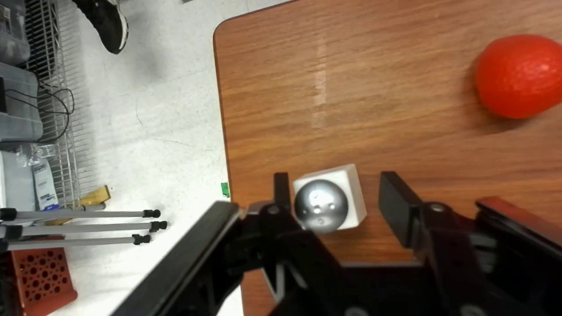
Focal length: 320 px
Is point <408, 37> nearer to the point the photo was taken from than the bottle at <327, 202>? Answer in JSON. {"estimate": false}
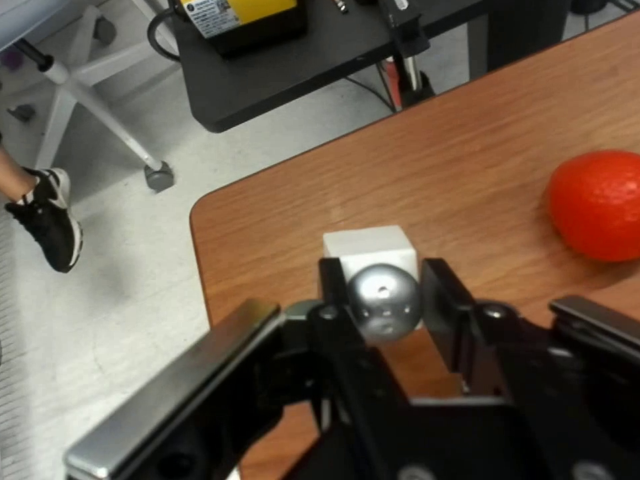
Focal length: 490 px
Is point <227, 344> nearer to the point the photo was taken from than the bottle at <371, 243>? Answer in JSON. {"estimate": true}
